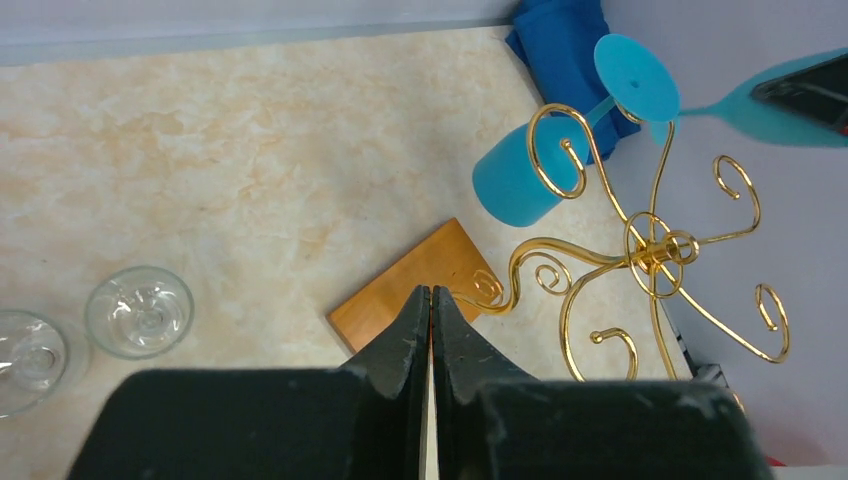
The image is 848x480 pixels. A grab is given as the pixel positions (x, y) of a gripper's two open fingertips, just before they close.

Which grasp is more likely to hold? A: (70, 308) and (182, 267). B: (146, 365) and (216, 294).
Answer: A

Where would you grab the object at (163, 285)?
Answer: [[81, 327], [172, 255]]

